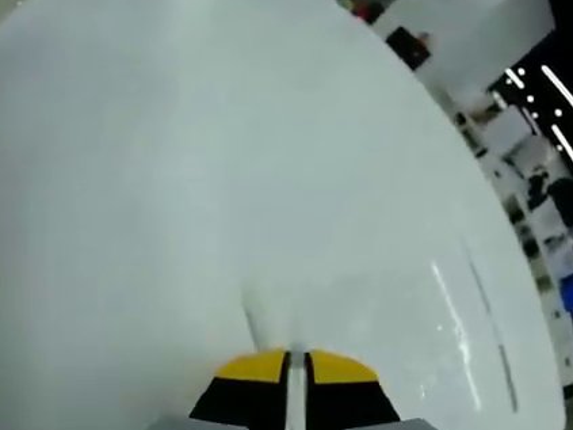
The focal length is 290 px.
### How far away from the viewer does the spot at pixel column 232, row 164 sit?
It's 7.2 in away.

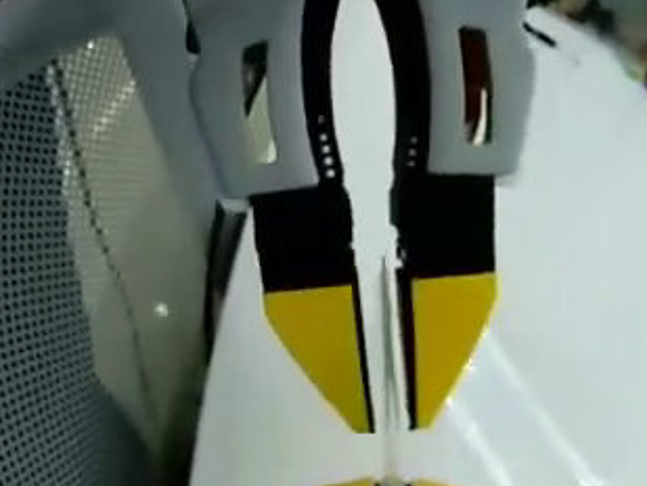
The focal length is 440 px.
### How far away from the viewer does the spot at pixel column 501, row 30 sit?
It's 3.3 in away.

